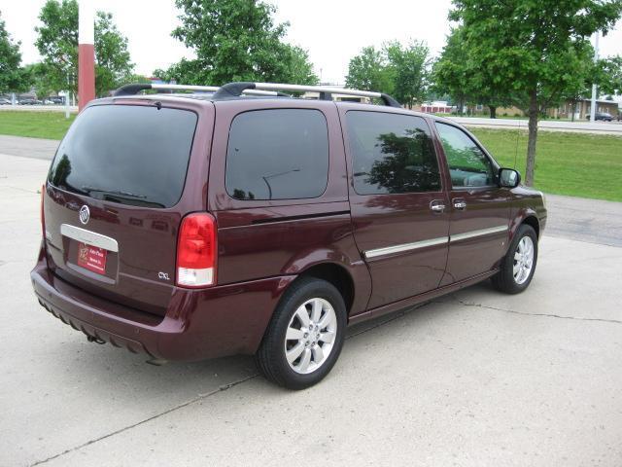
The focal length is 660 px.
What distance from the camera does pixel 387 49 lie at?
5841cm

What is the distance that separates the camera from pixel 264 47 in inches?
632

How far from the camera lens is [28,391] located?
12.6 ft

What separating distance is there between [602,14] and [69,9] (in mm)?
32249

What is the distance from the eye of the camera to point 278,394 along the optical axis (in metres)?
3.93

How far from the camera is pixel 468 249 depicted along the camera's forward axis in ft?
17.5

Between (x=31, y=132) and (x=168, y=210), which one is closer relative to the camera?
(x=168, y=210)

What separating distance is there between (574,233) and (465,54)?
18.8 ft

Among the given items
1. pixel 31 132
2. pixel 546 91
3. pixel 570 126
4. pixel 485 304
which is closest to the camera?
pixel 485 304

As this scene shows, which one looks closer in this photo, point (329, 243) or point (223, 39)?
point (329, 243)

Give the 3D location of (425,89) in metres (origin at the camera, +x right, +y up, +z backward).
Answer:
(10.00, 12.64, -57.47)

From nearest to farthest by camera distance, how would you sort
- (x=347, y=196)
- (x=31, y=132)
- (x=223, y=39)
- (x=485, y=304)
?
(x=347, y=196) < (x=485, y=304) < (x=223, y=39) < (x=31, y=132)

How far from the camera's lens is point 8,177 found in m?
13.5

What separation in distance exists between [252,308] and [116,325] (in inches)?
28.7

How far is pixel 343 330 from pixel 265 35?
1320cm

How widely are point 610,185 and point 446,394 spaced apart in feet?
46.5

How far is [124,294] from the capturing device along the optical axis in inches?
141

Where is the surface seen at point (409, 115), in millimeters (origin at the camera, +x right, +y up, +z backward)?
(738, 884, -4910)

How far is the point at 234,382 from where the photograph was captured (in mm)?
4074

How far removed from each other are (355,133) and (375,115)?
34cm

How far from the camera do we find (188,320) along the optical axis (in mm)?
3346

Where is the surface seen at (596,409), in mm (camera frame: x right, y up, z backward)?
(1654, -1017, -3803)

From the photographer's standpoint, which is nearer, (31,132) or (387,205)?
(387,205)
